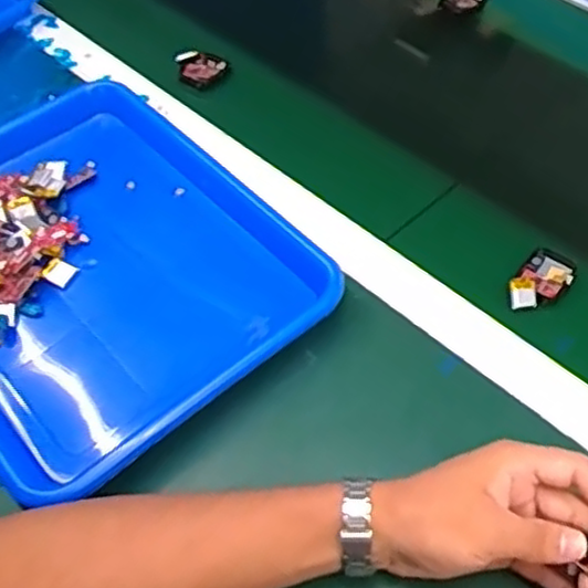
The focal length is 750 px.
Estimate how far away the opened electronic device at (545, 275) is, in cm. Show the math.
Edges: (559, 255), (511, 310)
True size ≈ 5.5 cm
Size in pixels = √((559 − 511)² + (310 − 255)²) = 73 px
Distance from the camera = focal length × true size / size in pixels = 750 × 5.5 / 73 = 56.5 cm
